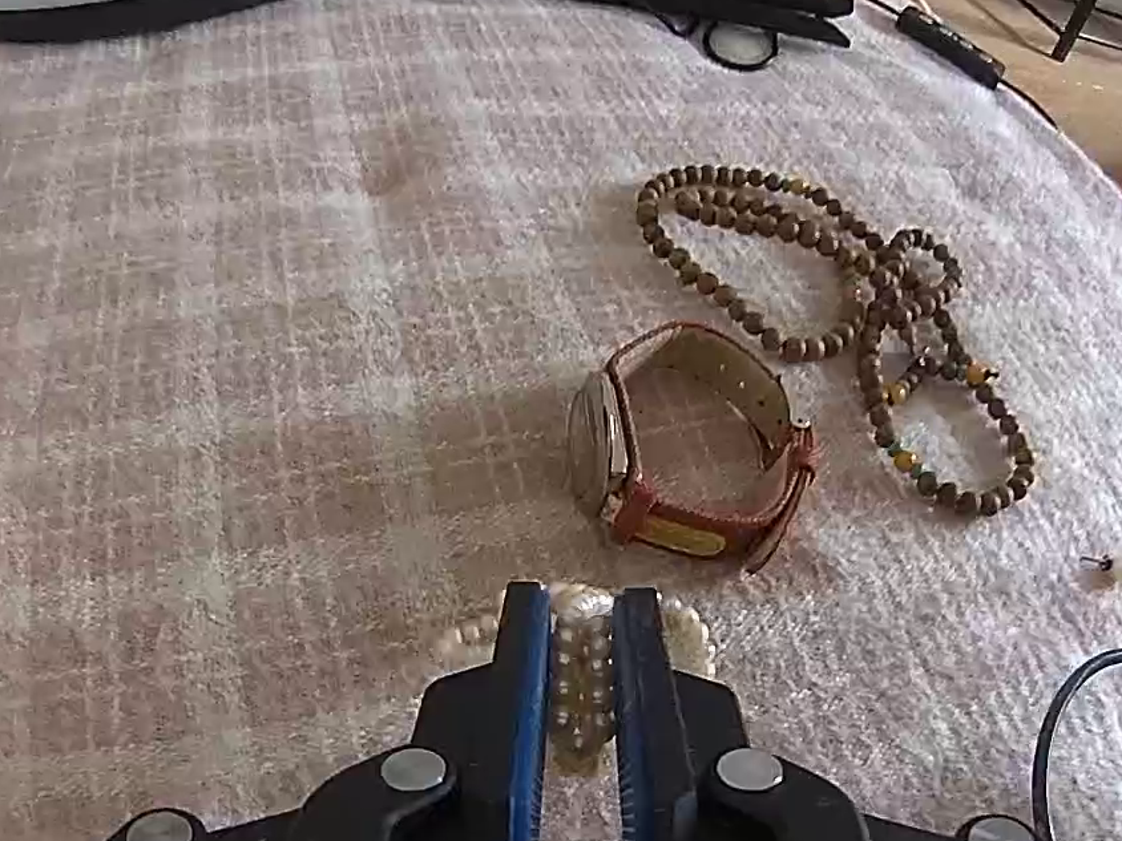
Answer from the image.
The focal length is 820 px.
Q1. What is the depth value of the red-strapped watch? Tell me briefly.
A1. The depth is 17.2cm.

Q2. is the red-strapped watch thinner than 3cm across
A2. Nope.

